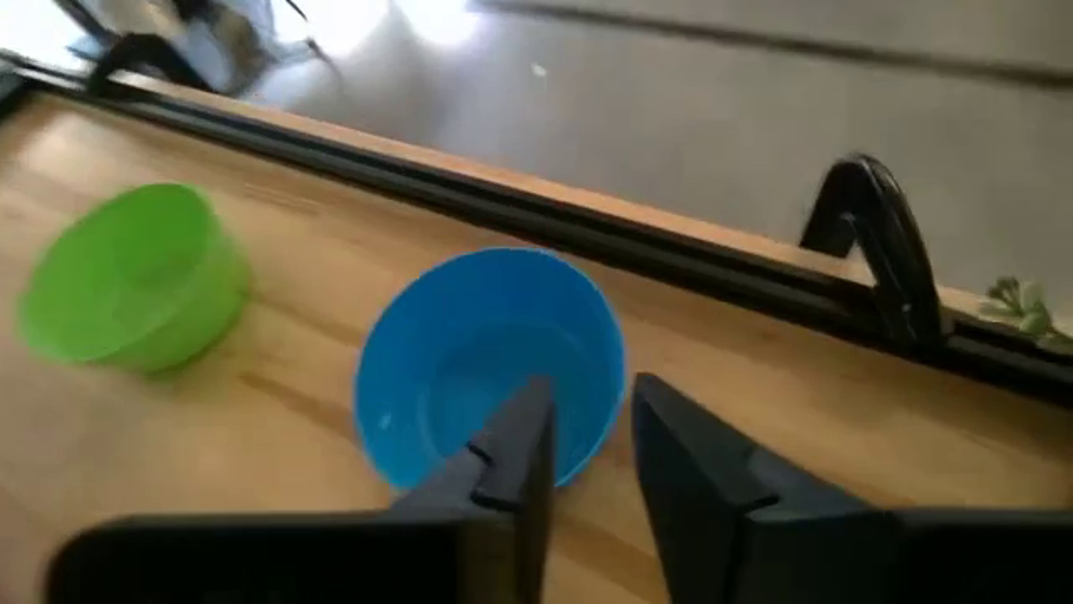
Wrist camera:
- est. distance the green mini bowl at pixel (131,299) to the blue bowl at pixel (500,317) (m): 0.252
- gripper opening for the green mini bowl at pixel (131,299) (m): 0.112
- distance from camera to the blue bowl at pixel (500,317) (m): 0.282
